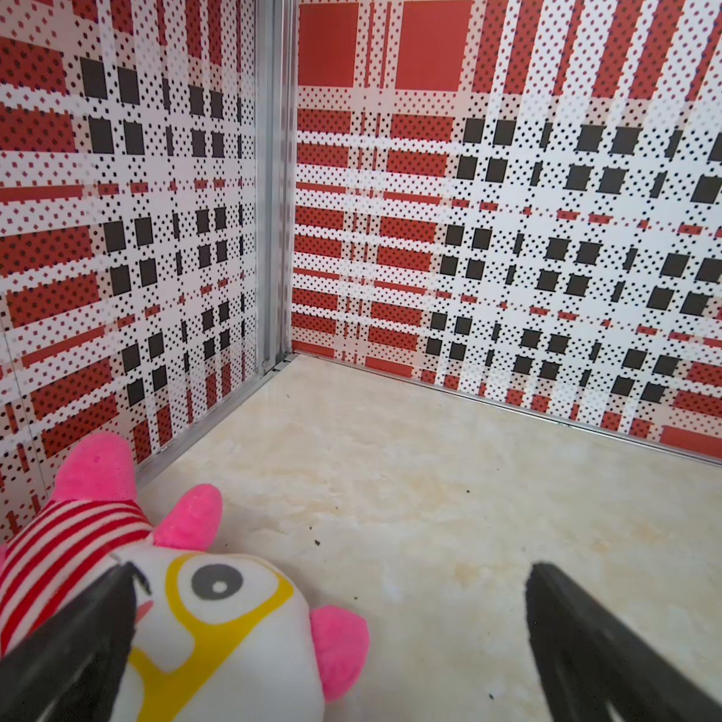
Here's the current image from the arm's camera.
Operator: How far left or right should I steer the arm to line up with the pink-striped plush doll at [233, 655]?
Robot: Estimate: 3.4 cm to the left.
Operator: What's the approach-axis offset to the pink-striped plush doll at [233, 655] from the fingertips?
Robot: The pink-striped plush doll at [233, 655]: 2.5 cm.
